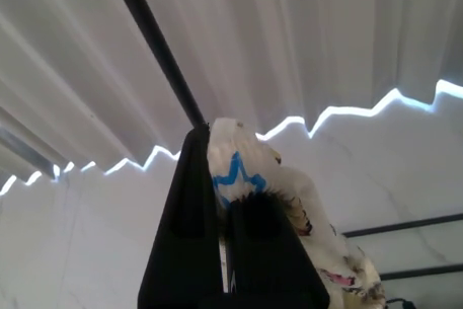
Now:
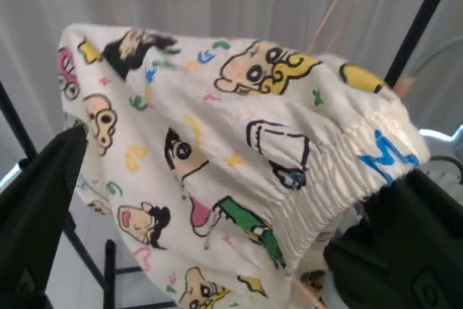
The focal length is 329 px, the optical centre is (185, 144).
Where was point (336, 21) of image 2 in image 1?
out of view
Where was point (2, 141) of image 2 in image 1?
[141, 124]
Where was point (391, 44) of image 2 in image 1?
out of view
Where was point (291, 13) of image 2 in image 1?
out of view
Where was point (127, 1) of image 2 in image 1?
out of view
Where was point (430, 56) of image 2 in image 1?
out of view
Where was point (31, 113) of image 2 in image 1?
[166, 93]
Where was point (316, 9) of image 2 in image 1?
out of view
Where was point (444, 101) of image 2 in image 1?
out of view
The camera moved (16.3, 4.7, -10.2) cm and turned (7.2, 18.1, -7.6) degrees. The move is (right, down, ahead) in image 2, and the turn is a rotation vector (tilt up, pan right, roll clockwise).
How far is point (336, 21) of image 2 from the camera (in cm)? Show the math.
In image 1: out of view, so can't triangulate
Depth by eye ~ 114.6 cm
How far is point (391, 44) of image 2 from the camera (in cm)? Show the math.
In image 1: out of view, so can't triangulate
Depth by eye ~ 122.6 cm
